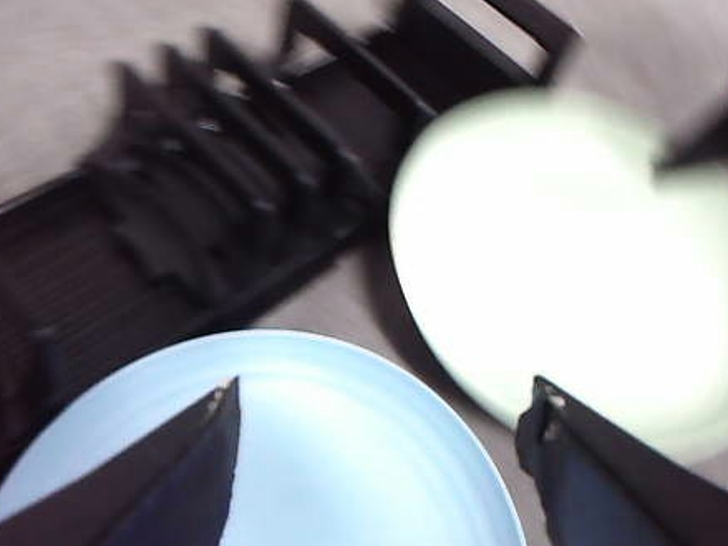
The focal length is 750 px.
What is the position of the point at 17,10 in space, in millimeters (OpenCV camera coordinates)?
(-211, -160, 463)

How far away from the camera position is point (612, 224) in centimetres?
42.0

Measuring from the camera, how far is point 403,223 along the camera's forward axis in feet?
1.269

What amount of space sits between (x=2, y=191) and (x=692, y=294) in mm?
360

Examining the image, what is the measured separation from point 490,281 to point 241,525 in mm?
172

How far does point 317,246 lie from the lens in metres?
0.364

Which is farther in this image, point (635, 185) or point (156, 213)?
point (635, 185)

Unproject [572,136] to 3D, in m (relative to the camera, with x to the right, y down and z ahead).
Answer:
(0.123, -0.080, 0.439)

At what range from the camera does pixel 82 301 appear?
351 mm

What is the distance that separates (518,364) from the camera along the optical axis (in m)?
0.368

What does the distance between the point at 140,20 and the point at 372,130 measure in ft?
0.613

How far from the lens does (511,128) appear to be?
43.0 cm

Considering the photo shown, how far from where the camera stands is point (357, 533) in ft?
1.039

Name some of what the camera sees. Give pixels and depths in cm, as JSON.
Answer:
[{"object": "green plate", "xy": [591, 269], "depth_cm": 40.3}, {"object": "blue plate", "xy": [322, 500], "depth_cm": 32.3}, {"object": "black plate rack", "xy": [174, 234], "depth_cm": 36.4}]

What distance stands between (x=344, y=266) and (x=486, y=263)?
76 mm

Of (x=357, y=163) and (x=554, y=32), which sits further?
(x=554, y=32)

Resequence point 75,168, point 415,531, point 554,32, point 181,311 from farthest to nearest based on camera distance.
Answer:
point 554,32 → point 75,168 → point 181,311 → point 415,531

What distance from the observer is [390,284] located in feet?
1.274
